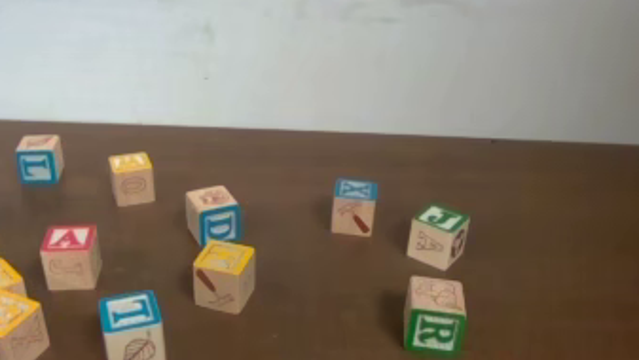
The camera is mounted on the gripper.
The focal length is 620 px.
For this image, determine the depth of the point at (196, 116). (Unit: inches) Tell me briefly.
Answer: The point at (196, 116) has a depth from the camera of 24.4 inches.
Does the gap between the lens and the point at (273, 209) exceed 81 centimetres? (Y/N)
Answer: N
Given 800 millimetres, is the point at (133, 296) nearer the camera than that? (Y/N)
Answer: Y
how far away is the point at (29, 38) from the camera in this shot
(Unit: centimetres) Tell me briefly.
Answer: The range from the camera to the point at (29, 38) is 57.7 centimetres.
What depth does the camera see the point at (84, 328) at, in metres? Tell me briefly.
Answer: The depth of the point at (84, 328) is 0.350 metres.
